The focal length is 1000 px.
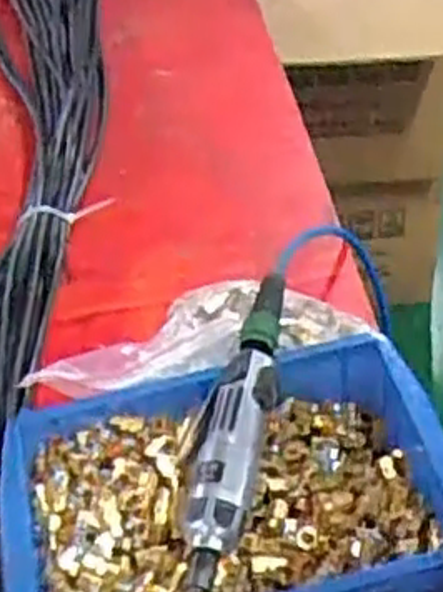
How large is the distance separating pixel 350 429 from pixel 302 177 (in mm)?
391

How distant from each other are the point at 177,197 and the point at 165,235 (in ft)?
0.236

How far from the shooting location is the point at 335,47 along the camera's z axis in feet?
4.865

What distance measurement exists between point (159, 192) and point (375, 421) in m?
0.425

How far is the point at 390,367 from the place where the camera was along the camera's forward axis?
29.74 inches

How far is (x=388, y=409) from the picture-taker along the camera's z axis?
2.466 feet

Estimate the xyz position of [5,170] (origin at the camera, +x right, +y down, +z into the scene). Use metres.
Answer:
(-0.223, -0.131, 1.067)

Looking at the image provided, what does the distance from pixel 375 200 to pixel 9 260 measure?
1006mm

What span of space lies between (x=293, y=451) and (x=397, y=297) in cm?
126.1

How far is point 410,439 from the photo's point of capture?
732 mm

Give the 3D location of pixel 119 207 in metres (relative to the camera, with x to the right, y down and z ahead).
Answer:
(-0.104, -0.091, 1.042)

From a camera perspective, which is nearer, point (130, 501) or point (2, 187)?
point (130, 501)

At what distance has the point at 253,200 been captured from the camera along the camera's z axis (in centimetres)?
107.1

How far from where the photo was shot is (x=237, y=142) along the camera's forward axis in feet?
3.779

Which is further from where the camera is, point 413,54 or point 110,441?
point 413,54

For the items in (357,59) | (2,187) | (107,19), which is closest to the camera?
(2,187)

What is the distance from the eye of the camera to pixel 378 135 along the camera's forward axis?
5.582ft

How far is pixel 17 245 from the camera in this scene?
3.082 feet

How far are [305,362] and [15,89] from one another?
0.582 metres

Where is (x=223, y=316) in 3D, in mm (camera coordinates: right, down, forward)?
(2, 16, 797)

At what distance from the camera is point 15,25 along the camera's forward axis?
1257 millimetres

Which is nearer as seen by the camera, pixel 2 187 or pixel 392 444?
pixel 392 444

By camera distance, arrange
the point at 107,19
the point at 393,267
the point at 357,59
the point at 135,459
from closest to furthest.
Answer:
the point at 135,459 → the point at 107,19 → the point at 357,59 → the point at 393,267
